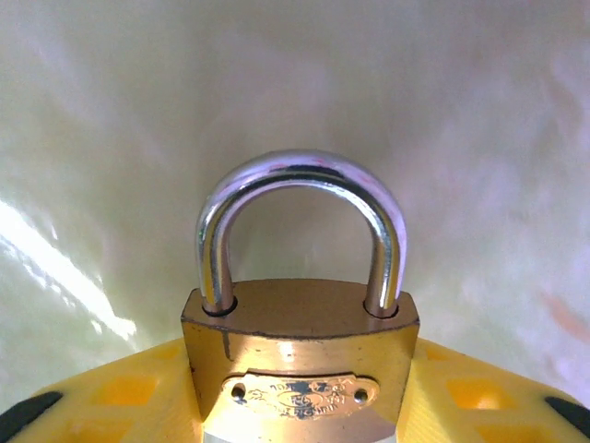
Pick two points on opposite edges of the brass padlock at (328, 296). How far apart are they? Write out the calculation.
Actual size: about 4.6 cm
Edges: (190, 296), (410, 296)
Size in the image = 410 - 190 = 220 px
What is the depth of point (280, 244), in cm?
8.8
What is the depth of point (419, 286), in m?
0.111
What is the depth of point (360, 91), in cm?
7.2
